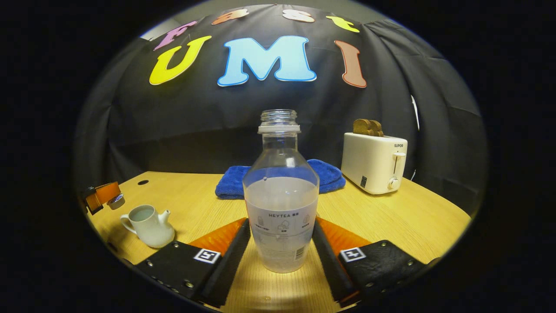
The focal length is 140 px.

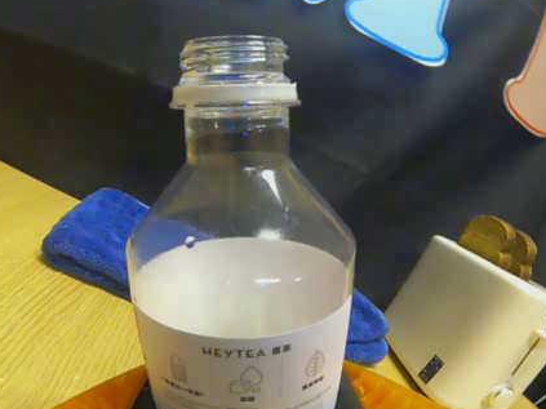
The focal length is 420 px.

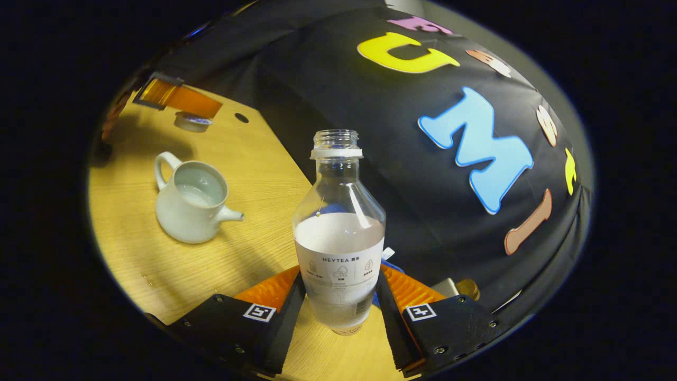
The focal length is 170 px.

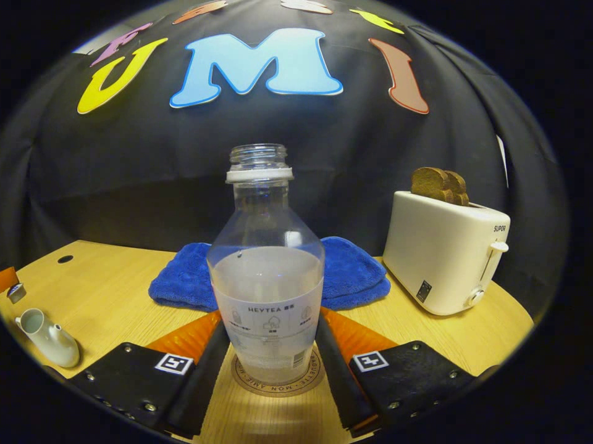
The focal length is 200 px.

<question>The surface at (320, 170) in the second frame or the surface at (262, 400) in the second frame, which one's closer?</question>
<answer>the surface at (262, 400) in the second frame</answer>
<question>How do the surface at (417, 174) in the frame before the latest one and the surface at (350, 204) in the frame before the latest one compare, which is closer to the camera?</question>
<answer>the surface at (350, 204) in the frame before the latest one</answer>
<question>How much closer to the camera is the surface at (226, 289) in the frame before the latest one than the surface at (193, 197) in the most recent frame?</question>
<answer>21.8 centimeters</answer>
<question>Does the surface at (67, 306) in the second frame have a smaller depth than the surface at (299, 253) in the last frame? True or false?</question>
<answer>false</answer>
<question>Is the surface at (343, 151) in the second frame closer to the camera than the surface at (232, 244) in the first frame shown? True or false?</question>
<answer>false</answer>
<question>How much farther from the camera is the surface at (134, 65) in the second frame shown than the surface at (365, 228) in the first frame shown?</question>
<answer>24.8 centimeters</answer>
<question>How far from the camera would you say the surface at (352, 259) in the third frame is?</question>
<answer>8.3 centimeters</answer>
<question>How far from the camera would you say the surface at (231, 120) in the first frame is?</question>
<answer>42.9 centimeters</answer>
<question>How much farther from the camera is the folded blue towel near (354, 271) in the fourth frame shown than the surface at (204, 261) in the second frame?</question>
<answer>17.5 centimeters</answer>
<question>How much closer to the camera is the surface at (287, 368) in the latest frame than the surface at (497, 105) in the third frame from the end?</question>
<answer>42.7 centimeters</answer>
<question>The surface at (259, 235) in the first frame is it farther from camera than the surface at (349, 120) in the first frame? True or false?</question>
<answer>false</answer>
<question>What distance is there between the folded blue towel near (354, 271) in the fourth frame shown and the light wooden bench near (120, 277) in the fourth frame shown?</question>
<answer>40.6 centimeters</answer>
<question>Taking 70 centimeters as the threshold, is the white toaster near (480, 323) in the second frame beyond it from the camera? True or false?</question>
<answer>false</answer>
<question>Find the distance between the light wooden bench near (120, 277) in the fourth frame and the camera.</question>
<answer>23.9 centimeters</answer>
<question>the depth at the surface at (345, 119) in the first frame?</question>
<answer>46.6 centimeters</answer>
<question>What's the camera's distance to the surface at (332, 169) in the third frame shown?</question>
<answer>9.4 centimeters</answer>
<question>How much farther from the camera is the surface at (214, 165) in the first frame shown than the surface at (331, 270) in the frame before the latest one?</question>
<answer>38.9 centimeters</answer>
